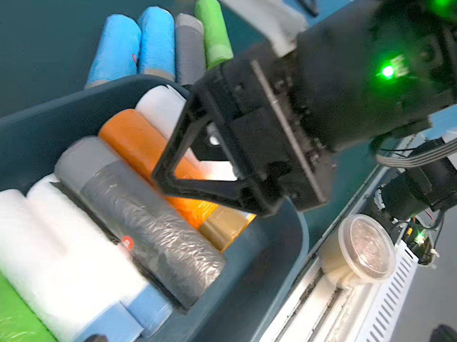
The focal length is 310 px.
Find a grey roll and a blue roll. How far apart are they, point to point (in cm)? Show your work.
Grey roll: pixel (169, 249), depth ≈ 23.0 cm
Blue roll: pixel (157, 22), depth ≈ 41.7 cm
Gap in the image plane ≈ 24.2 cm
Depth gap = 41.7 - 23.0 = 18.7 cm
Straight-line distance = √(gap in the image plane² + depth gap²) = √(24.2² + 18.7²) = 30.6 cm
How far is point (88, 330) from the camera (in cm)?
21.2
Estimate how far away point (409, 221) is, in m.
0.52
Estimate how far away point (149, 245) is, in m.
0.23
